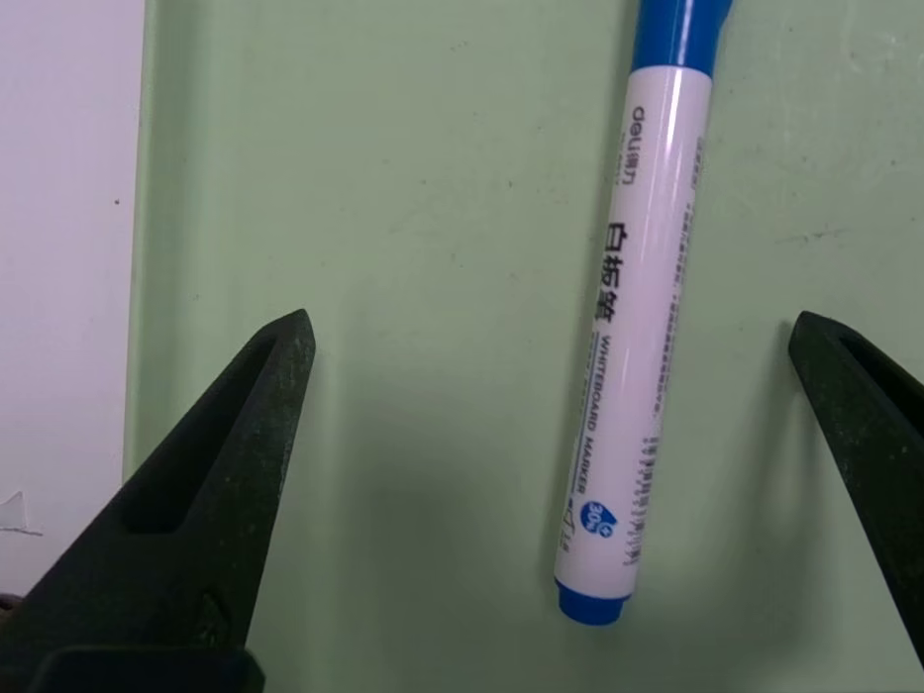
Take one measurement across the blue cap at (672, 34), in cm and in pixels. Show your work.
Real size ≈ 1.4 cm
Endpoints: (636, 32), (717, 38)
Size in the image = sqrt((717 - 636)^2 + (38 - 32)^2) = 81 px
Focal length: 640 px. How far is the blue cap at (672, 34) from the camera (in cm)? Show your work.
Depth = focal length * real size / size in the image = 640 * 1.4 / 81 = 11.1 cm
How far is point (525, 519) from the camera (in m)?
0.134
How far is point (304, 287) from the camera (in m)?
0.139
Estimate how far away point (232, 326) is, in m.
0.143
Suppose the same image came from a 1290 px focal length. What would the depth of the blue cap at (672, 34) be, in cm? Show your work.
Depth = focal length * real size / size in the image = 1290 * 1.4 / 81 = 22.3 cm
